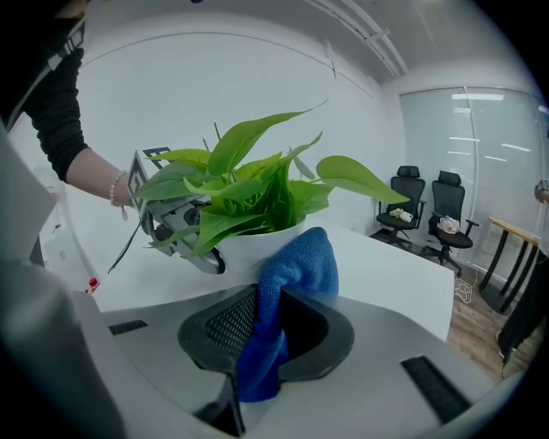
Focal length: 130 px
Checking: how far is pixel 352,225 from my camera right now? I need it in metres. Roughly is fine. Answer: 1.4m.
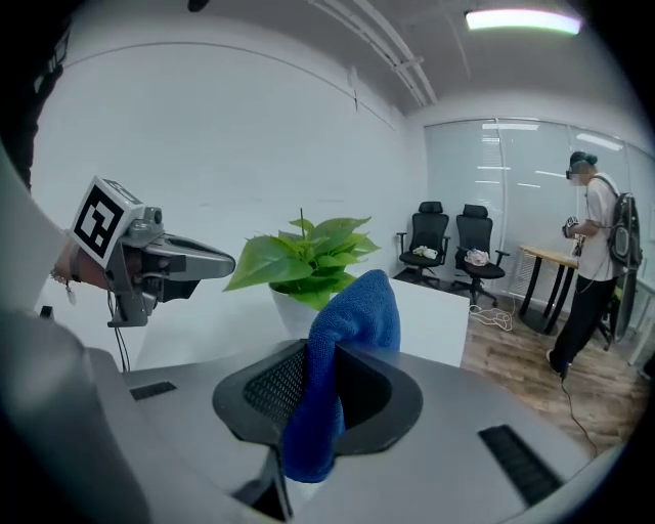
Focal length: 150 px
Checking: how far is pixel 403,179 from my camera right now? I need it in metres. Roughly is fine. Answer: 1.8m.
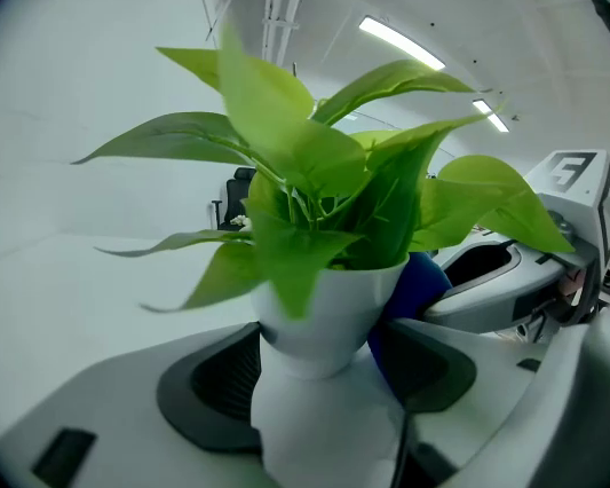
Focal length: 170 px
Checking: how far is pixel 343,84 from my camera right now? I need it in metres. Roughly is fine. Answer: 2.0m.
